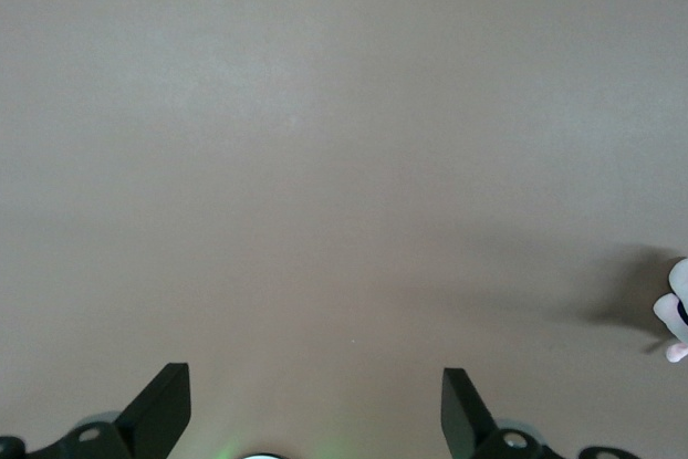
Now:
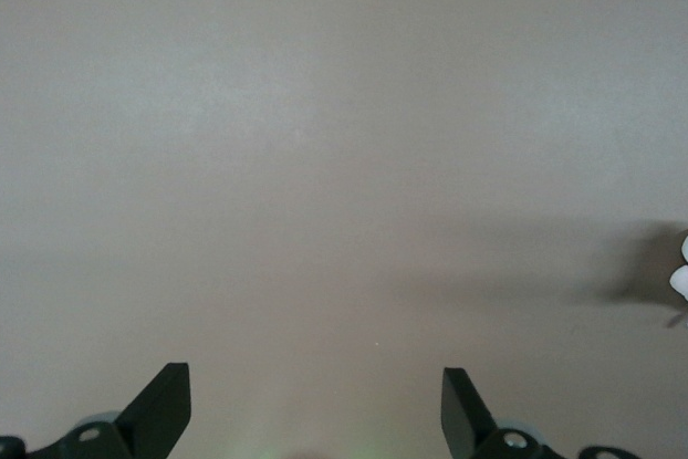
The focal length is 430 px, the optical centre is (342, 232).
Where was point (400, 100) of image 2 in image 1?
[402, 95]
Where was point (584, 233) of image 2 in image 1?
[573, 251]
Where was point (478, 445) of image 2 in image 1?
on the gripper
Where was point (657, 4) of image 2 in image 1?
[673, 26]
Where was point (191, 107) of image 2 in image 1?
[188, 81]
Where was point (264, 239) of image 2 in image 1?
[250, 223]
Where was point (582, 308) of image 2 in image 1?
[563, 325]
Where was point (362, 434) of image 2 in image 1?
[329, 429]
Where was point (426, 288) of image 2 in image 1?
[408, 289]
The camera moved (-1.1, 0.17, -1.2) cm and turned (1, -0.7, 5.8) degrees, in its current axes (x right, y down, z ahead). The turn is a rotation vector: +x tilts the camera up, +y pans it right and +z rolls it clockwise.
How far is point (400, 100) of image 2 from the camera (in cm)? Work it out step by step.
Same point in image 1: (402, 95)
Lens distortion: small
With the camera's turn undone = (402, 95) rotated by (-1, 0.7, -5.8) degrees = (393, 97)
Disparity in x = 393 − 400 = -7 px, too small to triangulate
Depth ≈ 56.3 cm
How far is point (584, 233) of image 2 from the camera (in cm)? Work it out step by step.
Same point in image 1: (573, 251)
Lens distortion: small
With the camera's turn undone = (573, 251) rotated by (-1, 0.7, -5.8) degrees = (581, 235)
Disparity in x = 581 − 584 = -3 px, too small to triangulate
Depth ≈ 58.0 cm
